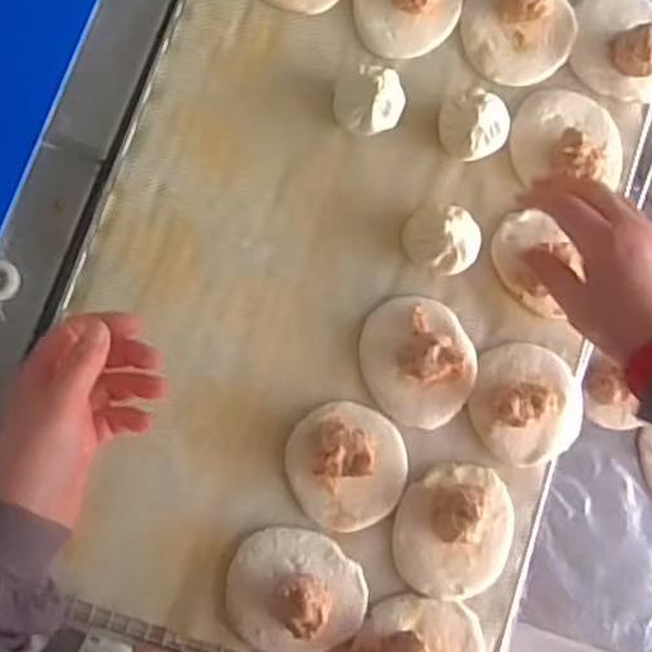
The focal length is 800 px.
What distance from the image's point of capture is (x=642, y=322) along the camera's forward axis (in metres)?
0.498

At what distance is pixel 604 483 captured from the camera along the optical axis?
27.30 inches

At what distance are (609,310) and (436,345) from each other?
13.6 centimetres

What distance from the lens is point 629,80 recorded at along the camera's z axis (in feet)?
2.168

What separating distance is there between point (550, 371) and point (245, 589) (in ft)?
0.932

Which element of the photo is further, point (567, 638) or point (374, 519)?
point (567, 638)

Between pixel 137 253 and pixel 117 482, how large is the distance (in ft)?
0.565

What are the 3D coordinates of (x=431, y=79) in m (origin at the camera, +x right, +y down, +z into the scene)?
(0.086, -0.200, 0.642)

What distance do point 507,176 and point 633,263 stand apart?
0.187 metres

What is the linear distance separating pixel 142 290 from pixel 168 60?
18.7cm

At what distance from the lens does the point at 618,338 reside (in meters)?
0.509

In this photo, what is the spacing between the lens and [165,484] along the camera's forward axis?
61.2cm

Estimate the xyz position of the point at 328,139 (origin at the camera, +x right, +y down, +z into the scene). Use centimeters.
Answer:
(0.2, -15.1, 64.0)

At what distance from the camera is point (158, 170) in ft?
2.009

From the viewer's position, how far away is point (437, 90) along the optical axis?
0.641m

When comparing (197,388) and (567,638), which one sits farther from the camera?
(567,638)

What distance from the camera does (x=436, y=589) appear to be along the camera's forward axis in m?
0.619

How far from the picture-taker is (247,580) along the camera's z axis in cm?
60.5

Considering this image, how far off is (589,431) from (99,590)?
410mm

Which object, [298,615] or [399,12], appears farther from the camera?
[399,12]

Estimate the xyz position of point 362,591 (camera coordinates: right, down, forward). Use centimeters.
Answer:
(2.6, 19.5, 61.6)
